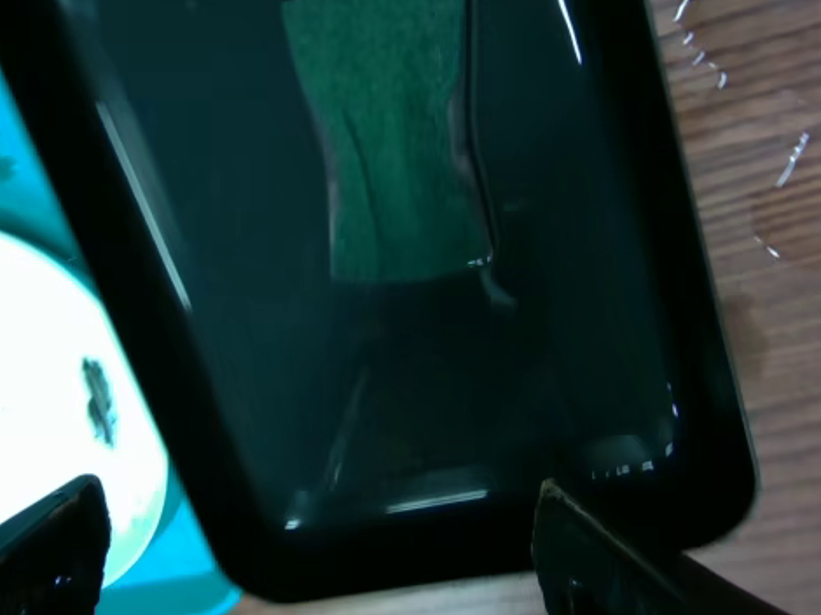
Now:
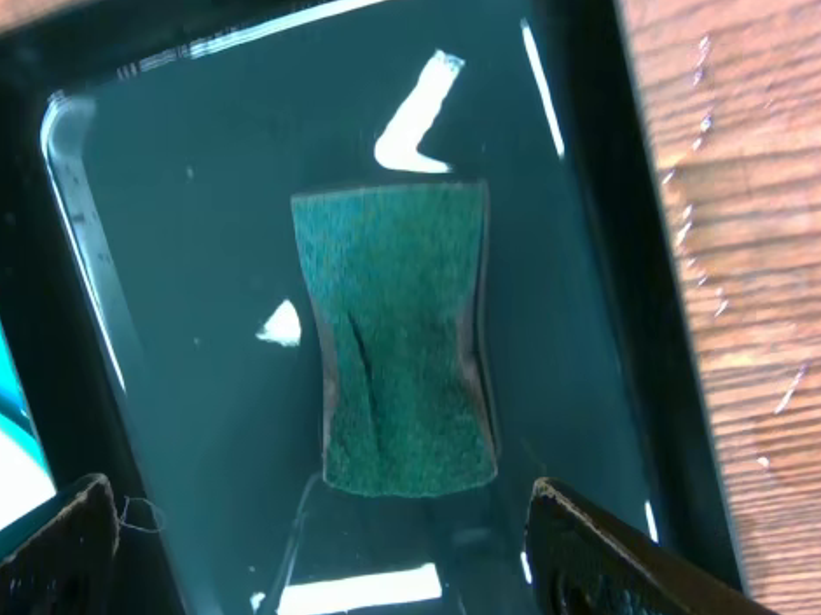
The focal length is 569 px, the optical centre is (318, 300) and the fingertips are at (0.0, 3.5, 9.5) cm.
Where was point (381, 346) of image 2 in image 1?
[373, 138]
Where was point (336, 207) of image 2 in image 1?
[322, 4]
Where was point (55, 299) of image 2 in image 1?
[90, 157]
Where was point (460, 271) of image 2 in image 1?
[444, 55]
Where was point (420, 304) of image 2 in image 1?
[407, 90]
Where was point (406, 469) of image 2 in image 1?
[405, 255]
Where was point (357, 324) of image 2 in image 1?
[350, 120]
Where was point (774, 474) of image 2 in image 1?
[773, 250]
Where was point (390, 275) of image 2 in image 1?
[376, 64]
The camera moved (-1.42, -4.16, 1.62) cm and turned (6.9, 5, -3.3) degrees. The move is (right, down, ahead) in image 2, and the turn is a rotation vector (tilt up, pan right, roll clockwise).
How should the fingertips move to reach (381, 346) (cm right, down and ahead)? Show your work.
Same point in image 1: (373, 138)
Lens distortion: small
Corrected for the turn = (373, 138) rotated by (-6.9, -5, 3.3) degrees = (329, 212)
Shift in y = 212 - 346 = -134 px
Pixels from centre = 212 - 300 = -88 px
Depth = (focal length * move down - pixels from centre * move ahead) / shift = (569 * (-4.16) - (-88) * 1.62) / (-134) = (-2367.04 - (-142.56)) / (-134) = -2224.48 / (-134) = 16.6 cm
Right of the camera = (x - centre x) * depth / focal length = (381 - 318) * 16.6 / 569 = 1.8 cm
Down from the camera = (y - centre y) * depth / focal length = (346 - 300) * 16.6 / 569 = 1.3 cm
Offset = (right, down, depth) - fingertips = (1.8, 1.3, 16.6) - (0.0, 3.5, 9.5) = (1.8, -2.2, 7.1) cm
Between the fingers? no
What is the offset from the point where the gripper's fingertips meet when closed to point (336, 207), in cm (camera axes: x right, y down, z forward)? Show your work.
Same point in image 1: (322, 4)
Lens distortion: small
Corrected for the turn = (322, 4) rotated by (-6.9, -5, 3.3) degrees = (288, 85)
Shift in y = 85 - 207 = -122 px
Pixels from centre = 85 - 300 = -215 px
Depth = (focal length * move down - pixels from centre * move ahead) / shift = (569 * (-4.16) - (-215) * 1.62) / (-122) = (-2367.04 - (-348.3)) / (-122) = -2018.74 / (-122) = 16.5 cm
Right of the camera = (x - centre x) * depth / focal length = (336 - 318) * 16.5 / 569 = 0.5 cm
Down from the camera = (y - centre y) * depth / focal length = (207 - 300) * 16.5 / 569 = -2.7 cm
Offset = (right, down, depth) - fingertips = (0.5, -2.7, 16.5) - (0.0, 3.5, 9.5) = (0.5, -6.2, 7.0) cm
Between the fingers? no
